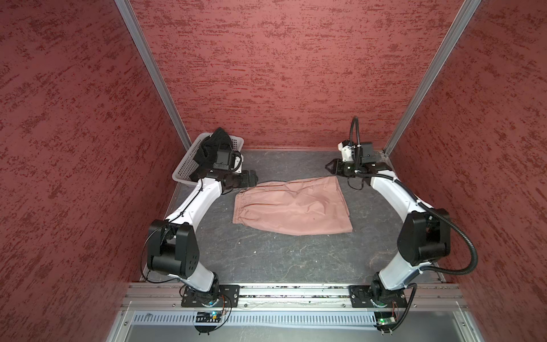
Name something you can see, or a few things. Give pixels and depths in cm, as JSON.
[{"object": "pink drawstring shorts", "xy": [307, 206], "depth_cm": 94.5}]
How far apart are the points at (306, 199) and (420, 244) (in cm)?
54.2
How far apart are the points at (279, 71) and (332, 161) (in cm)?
45.5
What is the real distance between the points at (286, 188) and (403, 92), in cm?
72.7
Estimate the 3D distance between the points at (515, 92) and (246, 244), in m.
1.029
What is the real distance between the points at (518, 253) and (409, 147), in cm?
60.8
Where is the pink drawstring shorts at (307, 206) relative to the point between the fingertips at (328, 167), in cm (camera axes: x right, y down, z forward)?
-8.6, 17.7, 3.6
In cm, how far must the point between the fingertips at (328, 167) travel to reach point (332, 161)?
7.3
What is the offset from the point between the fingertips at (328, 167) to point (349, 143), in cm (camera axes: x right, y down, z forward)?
6.4, -9.5, -9.0
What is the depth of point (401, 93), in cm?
99.0
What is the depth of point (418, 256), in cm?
47.5
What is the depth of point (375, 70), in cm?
89.9
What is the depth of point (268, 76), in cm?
91.3
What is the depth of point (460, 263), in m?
0.771
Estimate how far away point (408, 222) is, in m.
0.481
